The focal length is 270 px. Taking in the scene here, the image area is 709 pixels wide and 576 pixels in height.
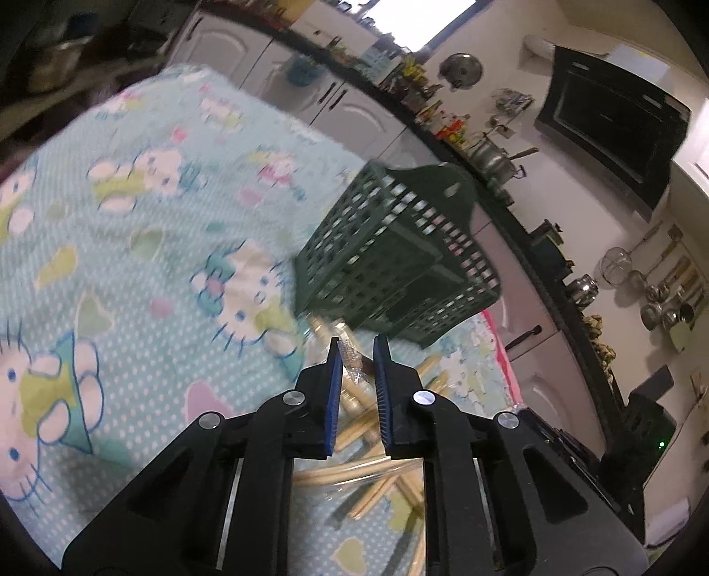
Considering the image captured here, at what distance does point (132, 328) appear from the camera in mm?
118

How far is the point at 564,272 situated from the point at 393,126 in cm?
105.7

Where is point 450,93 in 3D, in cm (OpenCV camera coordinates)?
(68.8, -134.6, 152.1)

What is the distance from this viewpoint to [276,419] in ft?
0.222

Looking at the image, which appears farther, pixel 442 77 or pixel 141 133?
pixel 442 77

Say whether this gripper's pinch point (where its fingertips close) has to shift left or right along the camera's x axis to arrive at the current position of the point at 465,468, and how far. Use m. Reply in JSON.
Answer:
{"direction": "right", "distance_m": 0.026}

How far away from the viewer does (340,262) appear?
0.186 metres

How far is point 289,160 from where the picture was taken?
37.6 cm

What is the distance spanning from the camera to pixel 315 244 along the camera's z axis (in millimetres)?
232

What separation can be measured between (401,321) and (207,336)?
176mm

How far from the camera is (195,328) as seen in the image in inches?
5.86

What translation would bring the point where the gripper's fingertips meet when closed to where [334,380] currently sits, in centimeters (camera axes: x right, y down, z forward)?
(-0.6, -0.1, -4.1)

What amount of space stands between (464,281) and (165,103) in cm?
44.5

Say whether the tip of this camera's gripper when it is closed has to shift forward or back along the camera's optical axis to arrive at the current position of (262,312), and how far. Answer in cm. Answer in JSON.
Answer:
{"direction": "forward", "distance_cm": 6.1}

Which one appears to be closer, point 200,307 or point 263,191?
point 200,307

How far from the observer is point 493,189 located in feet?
2.904

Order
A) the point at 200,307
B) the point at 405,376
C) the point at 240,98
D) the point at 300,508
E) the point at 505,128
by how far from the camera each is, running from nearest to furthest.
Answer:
the point at 405,376, the point at 300,508, the point at 200,307, the point at 240,98, the point at 505,128

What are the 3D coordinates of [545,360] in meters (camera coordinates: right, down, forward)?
(0.440, 0.179, 0.498)

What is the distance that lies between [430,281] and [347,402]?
0.390ft

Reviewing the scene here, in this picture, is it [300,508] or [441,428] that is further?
[300,508]

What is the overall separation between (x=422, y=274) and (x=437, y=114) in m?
1.836

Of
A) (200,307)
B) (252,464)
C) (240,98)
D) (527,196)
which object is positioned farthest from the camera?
(527,196)

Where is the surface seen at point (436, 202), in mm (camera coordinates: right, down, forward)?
(78, -76, 244)

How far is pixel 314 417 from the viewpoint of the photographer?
7.2 centimetres

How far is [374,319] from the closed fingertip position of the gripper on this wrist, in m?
0.122

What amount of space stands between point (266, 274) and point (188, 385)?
0.374 feet

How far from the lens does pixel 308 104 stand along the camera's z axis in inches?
42.44
